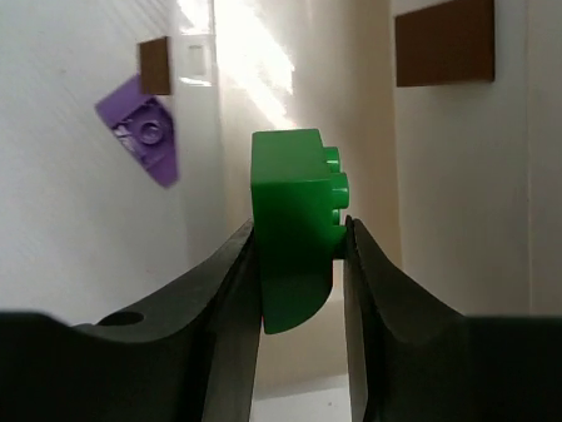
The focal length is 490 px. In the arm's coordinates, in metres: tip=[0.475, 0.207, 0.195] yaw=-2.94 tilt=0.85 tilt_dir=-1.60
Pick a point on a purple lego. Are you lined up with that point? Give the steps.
Purple lego: at (142, 123)
Spot straight below the gripper: (306, 228)
Error right in the picture ≈ -0.064 m
Error up in the picture ≈ 0.037 m
Picture right, in the arm's axes = (cos(yaw), sin(yaw)) = (cos(-2.94), sin(-2.94)) = (-0.980, -0.200)
Picture up, in the arm's axes = (-sin(yaw), cos(yaw)) = (0.200, -0.980)
Move = error right × picture right + error up × picture up = -0.064 × (-0.980, -0.200) + 0.037 × (0.200, -0.980) = (0.070, -0.023) m
Target = tip + move = (0.475, 0.207) + (0.070, -0.023) = (0.545, 0.184) m
Distance to move = √(0.070² + (-0.023)²) = 0.074 m
Lined up (within 0.02 m)? 0.074 ≥ 0.02, so no
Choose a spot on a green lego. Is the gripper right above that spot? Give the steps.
Green lego: at (299, 185)
Spot straight below the gripper: (306, 228)
Error right in the picture ≈ -0.007 m
Error up in the picture ≈ 0.016 m
Picture right, in the arm's axes = (cos(yaw), sin(yaw)) = (cos(-2.94), sin(-2.94)) = (-0.980, -0.200)
Picture up, in the arm's axes = (-sin(yaw), cos(yaw)) = (0.200, -0.980)
Move = error right × picture right + error up × picture up = -0.007 × (-0.980, -0.200) + 0.016 × (0.200, -0.980) = (0.010, -0.014) m
Target = tip + move = (0.475, 0.207) + (0.010, -0.014) = (0.485, 0.193) m
Distance to move = √(0.010² + (-0.014)²) = 0.017 m
Lined up (within 0.02 m)? 0.017 < 0.02, so yes
